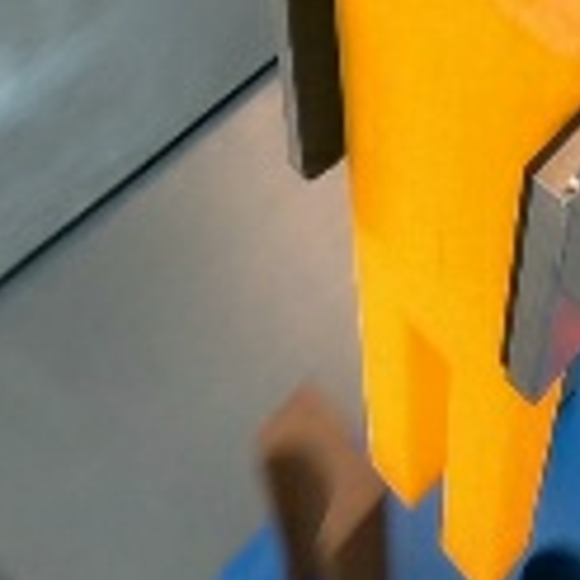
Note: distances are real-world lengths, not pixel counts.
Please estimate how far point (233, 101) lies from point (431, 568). 34.9 cm.
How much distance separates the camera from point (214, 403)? 46.6 cm.
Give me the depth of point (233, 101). 59.9 cm.
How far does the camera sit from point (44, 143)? 54.7 cm.
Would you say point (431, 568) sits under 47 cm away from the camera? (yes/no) Yes.
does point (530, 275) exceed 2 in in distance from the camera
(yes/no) Yes.
